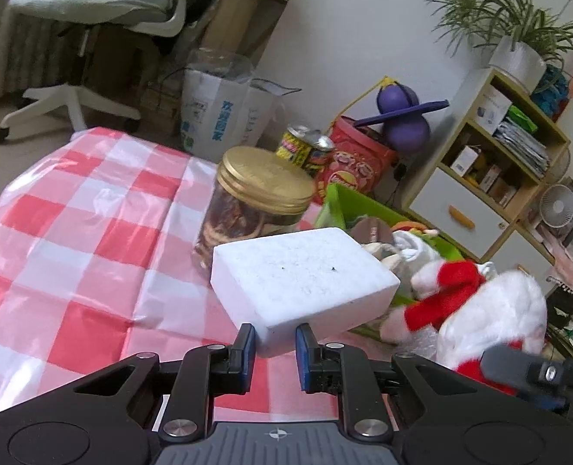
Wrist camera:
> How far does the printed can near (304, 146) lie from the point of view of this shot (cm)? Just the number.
31.4
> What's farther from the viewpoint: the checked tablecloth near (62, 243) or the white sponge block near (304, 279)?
checked tablecloth
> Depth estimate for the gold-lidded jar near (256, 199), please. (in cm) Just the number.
23.7
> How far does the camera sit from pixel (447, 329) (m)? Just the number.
0.154
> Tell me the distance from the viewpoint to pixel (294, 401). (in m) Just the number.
0.224
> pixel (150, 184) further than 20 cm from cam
yes
